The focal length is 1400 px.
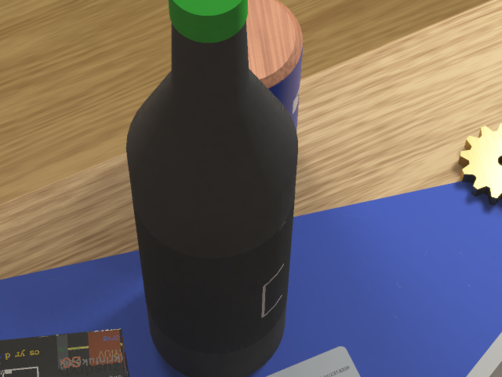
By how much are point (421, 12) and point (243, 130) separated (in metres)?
1.198

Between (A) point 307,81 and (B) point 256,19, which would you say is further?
(A) point 307,81

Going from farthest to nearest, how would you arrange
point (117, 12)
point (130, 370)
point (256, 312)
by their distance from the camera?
point (117, 12) > point (130, 370) > point (256, 312)

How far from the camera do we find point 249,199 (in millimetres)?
599

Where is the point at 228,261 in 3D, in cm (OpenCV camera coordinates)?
(-1.0, 3.3, 63.7)

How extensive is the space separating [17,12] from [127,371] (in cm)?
117.9

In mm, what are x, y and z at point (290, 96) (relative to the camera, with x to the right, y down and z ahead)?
(21, -49, 743)

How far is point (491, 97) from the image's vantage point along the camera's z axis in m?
0.856

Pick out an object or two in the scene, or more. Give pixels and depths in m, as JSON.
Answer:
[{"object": "bottle", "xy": [213, 198], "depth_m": 0.594}]

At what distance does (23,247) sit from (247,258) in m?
0.208

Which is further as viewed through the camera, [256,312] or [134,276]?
[134,276]

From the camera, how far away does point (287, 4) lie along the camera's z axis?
5.724ft

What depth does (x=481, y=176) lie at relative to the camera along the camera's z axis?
0.817 meters

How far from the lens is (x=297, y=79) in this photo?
741 mm

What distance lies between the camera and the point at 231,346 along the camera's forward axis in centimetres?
72.2

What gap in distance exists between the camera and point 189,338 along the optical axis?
0.717 m

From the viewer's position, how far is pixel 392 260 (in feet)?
2.626
